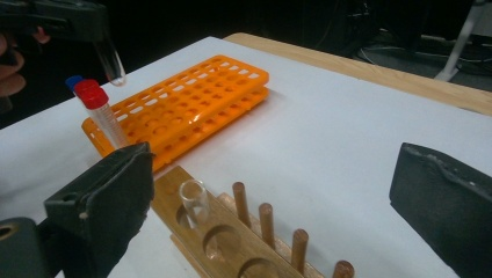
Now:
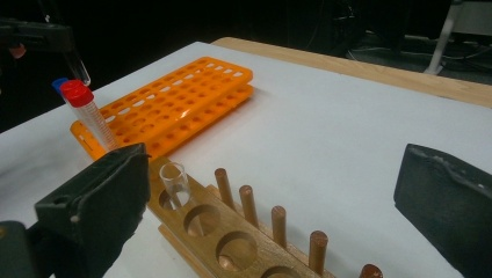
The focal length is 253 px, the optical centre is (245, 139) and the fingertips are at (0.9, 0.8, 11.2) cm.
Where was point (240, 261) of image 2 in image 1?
out of view
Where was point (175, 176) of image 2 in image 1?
[197, 195]
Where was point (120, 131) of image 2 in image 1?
[132, 131]
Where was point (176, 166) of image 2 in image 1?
[198, 183]
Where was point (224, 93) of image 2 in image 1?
[239, 95]
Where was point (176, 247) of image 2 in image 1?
[188, 258]
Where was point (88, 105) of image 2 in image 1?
[103, 108]
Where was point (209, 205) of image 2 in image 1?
[227, 225]
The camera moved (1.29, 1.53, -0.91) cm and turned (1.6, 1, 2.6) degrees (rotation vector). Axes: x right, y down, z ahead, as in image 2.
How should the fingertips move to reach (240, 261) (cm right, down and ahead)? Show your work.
Match in image 1: out of view, so can't triangulate
Estimated depth ≈ 14.3 cm
Right of the camera = (x − centre x) × depth / focal length = (240 − 245) × 14.3 / 253 = -0.3 cm
Down from the camera = (y − centre y) × depth / focal length = (261 − 139) × 14.3 / 253 = 6.9 cm
Offset = (right, down, depth) − fingertips = (-0.3, 6.9, 14.3) − (0.9, 0.8, 11.2) = (-1.2, 6.1, 3.1) cm
Between the fingers? no
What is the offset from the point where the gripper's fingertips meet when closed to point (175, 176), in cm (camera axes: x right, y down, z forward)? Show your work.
Match in image 1: (197, 195)
Lens distortion: small
Without the rotation = (197, 195) rotated by (-1.6, -1, -2.6) degrees = (195, 205)
Disparity in y = 205 − 176 = 29 px
Pixels from centre = 205 − 139 = 66 px
Depth = (focal length × move down − pixels from centre × move ahead) / disparity = (253 × 1.53 − 66 × (-0.91)) / 29 = (387.09 − (-60.06)) / 29 = 447.15 / 29 = 15.4 cm
Right of the camera = (x − centre x) × depth / focal length = (175 − 245) × 15.4 / 253 = -4.3 cm
Down from the camera = (y − centre y) × depth / focal length = (176 − 139) × 15.4 / 253 = 2.3 cm
Offset = (right, down, depth) − fingertips = (-4.3, 2.3, 15.4) − (0.9, 0.8, 11.2) = (-5.2, 1.5, 4.2) cm
Between the fingers? no
